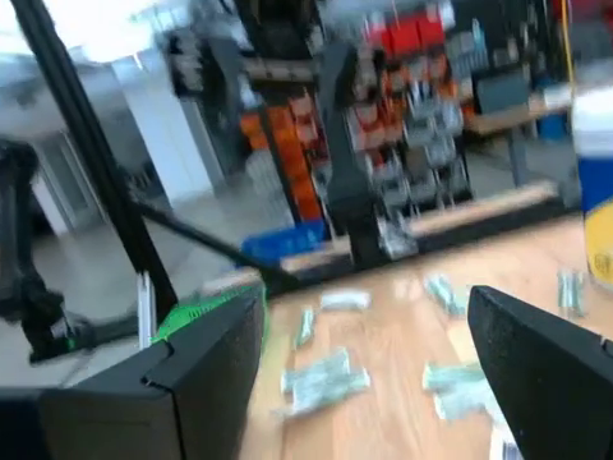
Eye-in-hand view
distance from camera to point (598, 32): 2757 mm
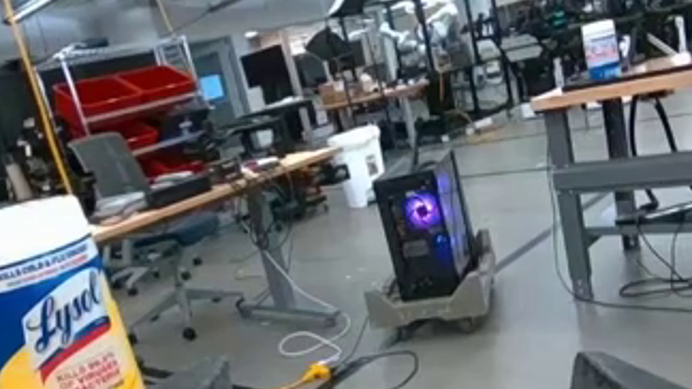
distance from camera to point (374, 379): 2370 mm
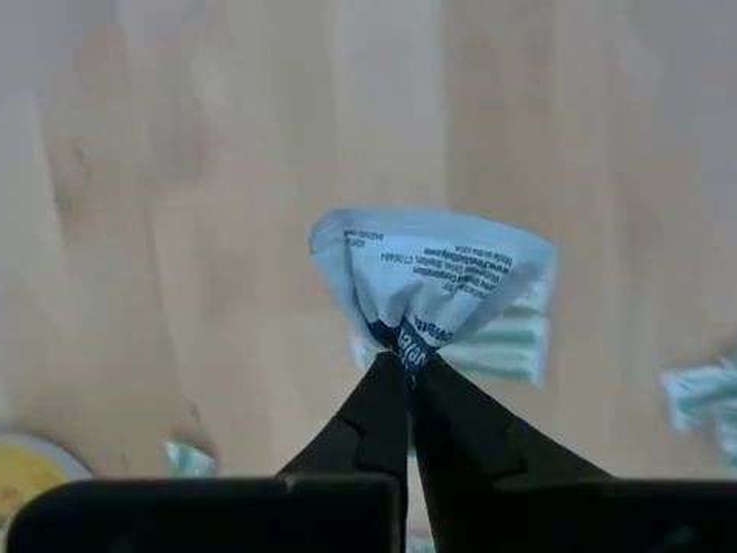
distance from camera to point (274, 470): 253 mm
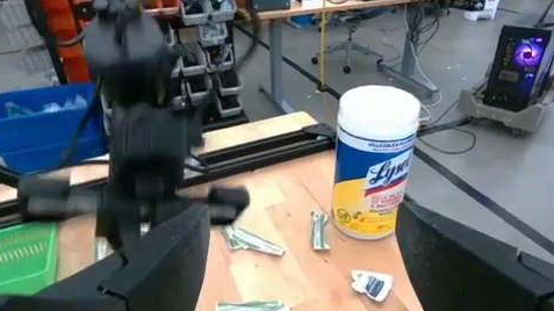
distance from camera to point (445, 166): 2111 mm
